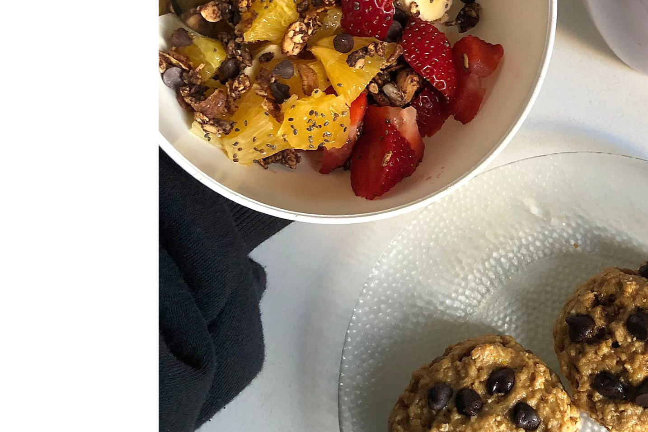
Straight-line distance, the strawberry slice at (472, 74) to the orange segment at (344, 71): 49 mm.
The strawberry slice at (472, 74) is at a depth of 387 mm.
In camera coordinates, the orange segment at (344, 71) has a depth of 375 mm.
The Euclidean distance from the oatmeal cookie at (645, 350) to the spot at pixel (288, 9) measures 189 mm.
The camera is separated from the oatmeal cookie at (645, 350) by 389 mm.
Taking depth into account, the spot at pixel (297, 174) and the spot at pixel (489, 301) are 100 mm apart.
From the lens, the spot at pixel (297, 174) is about 393 mm away.
